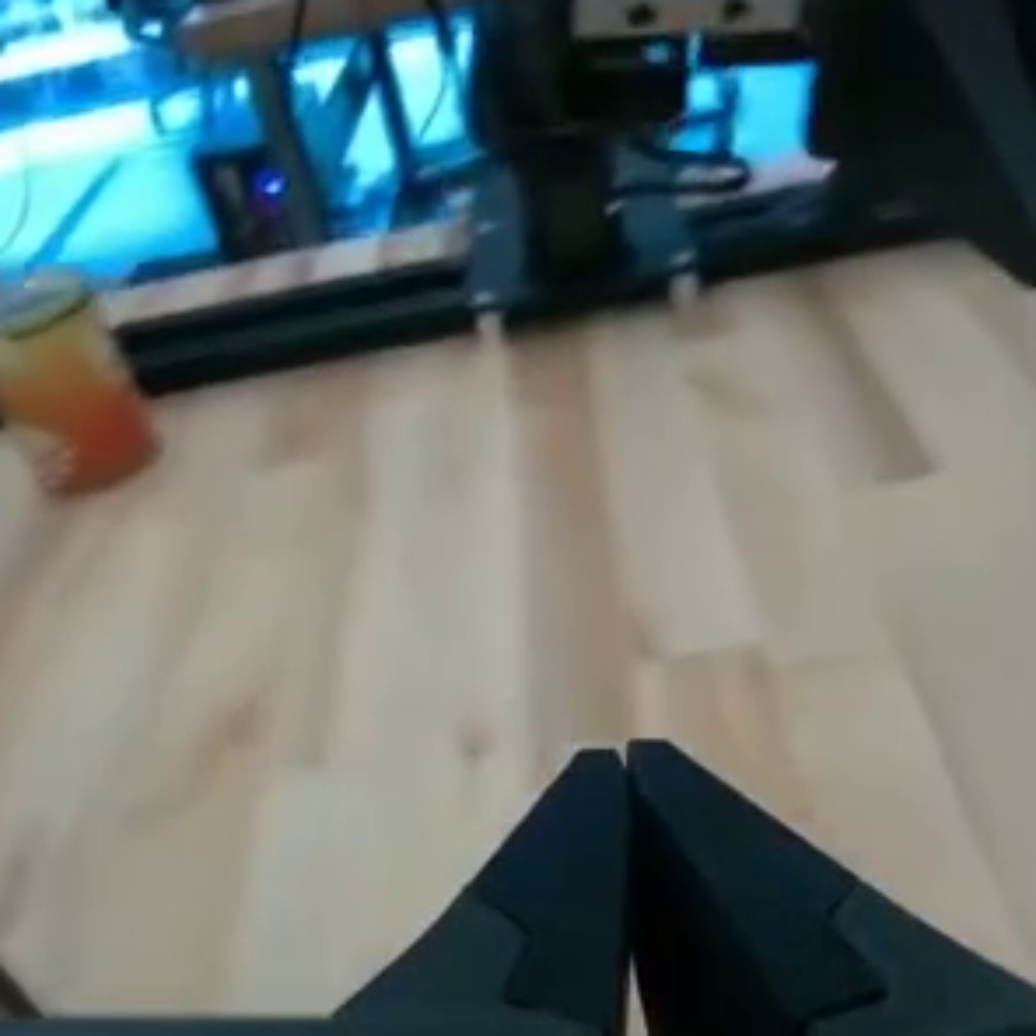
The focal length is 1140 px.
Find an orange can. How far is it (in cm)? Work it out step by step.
Pixel: (54, 372)
Edges: (10, 288), (109, 485)
Size in pixels = sqrt((109 - 10)^2 + (485 - 288)^2) = 220 px
Actual size: about 10.4 cm
Depth = focal length * actual size / size in pixels = 1140 * 10.4 / 220 = 53.9 cm
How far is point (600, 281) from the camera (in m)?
0.610
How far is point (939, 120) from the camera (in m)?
0.219
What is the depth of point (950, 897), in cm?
30.0
